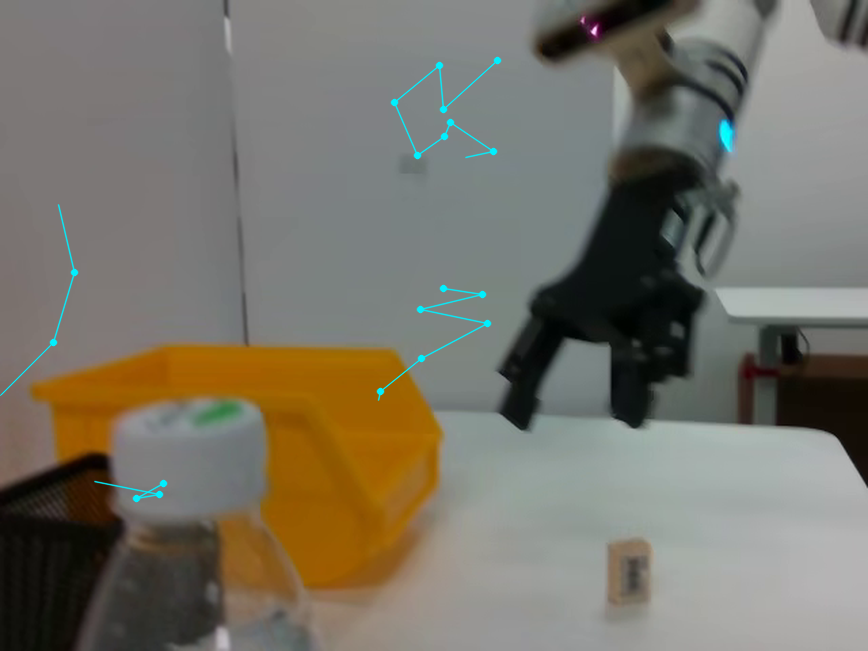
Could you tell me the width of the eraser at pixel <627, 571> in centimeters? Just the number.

2.3

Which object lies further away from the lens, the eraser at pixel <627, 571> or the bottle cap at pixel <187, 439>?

eraser

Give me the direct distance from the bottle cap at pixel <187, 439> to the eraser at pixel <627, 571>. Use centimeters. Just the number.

33.1

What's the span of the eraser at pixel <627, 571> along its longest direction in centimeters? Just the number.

3.7

